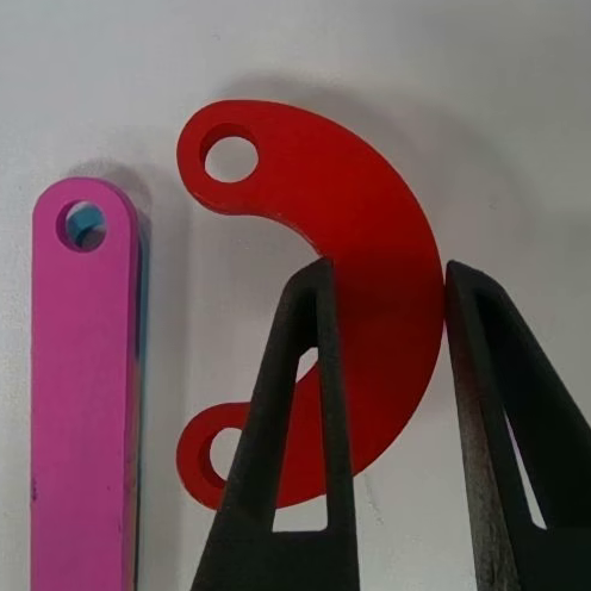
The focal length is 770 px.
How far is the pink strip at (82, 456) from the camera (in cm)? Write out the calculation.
Real size ≈ 2.2 cm
Opposite edges: (30, 456), (136, 457)
Size in the image = sqrt((136 - 30)^2 + (457 - 456)^2) = 106 px
Distance = focal length * real size / size in the image = 770 * 2.2 / 106 = 16.0 cm
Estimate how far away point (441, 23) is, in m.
0.146
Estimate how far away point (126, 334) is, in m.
0.149
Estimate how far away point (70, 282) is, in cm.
14.9
